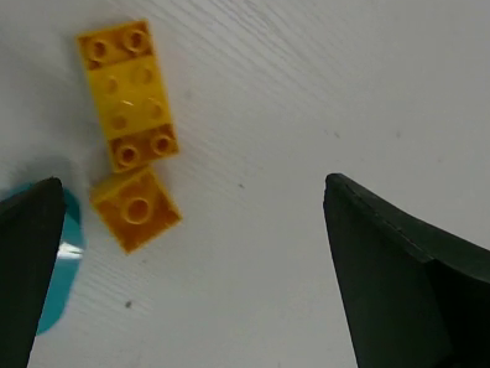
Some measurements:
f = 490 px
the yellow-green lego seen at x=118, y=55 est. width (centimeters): 3.0
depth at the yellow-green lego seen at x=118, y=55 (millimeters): 209
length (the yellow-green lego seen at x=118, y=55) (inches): 2.4
